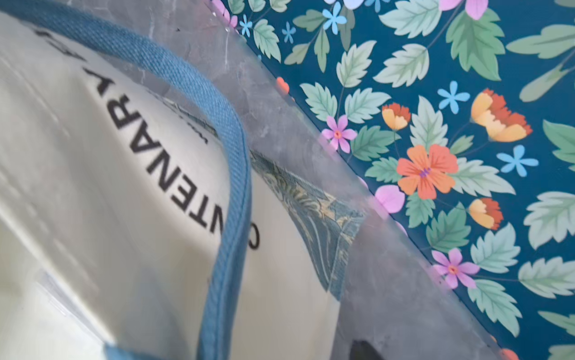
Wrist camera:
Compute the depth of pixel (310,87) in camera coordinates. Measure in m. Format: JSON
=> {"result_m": 0.494}
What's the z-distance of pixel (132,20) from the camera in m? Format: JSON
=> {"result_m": 0.459}
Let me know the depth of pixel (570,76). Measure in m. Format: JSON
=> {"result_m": 0.321}
